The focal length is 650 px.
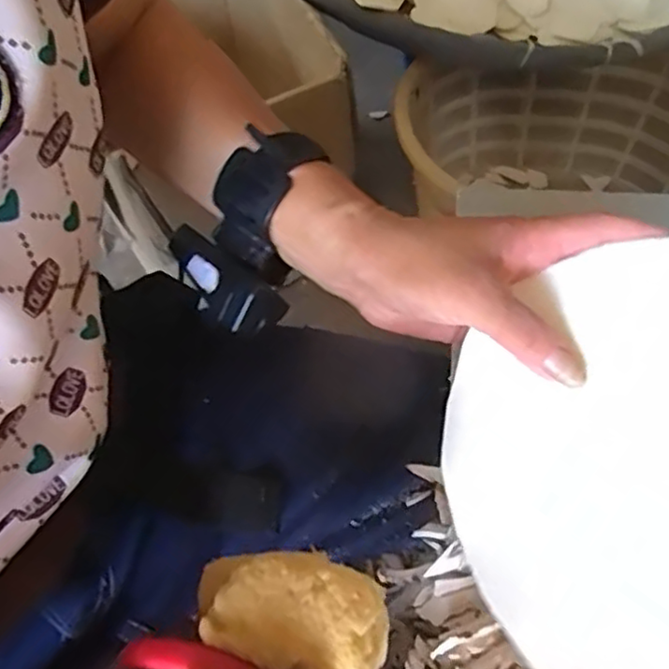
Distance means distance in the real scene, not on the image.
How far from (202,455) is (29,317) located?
7.56 inches

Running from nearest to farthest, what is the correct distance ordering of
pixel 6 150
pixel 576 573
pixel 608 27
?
pixel 6 150 < pixel 576 573 < pixel 608 27

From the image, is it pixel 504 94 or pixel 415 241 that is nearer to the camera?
pixel 415 241

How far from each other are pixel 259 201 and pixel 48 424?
0.13m

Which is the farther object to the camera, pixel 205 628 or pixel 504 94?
pixel 504 94

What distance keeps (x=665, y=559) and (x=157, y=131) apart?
0.989 ft

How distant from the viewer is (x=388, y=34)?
978 mm

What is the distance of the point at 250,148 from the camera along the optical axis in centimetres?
31.8

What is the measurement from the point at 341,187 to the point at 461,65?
0.83 m

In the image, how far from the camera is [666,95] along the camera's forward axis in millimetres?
1074

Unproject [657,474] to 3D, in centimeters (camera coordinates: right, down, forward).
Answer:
(13.6, 5.9, 26.8)

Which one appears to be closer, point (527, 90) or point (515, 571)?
point (515, 571)

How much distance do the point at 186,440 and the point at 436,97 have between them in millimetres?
870

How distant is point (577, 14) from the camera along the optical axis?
1.01 metres

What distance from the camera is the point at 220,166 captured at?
0.33 m

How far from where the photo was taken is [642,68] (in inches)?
42.85

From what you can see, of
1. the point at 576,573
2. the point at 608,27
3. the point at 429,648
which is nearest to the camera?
the point at 576,573

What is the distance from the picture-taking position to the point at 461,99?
1.11 meters

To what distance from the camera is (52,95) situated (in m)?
0.21

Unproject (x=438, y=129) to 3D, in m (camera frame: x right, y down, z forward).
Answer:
(0.191, -0.378, 1.160)

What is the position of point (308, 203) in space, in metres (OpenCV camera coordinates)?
(-0.012, -0.063, 0.307)

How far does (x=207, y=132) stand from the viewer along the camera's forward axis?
322 mm

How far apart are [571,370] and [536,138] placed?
1076 mm
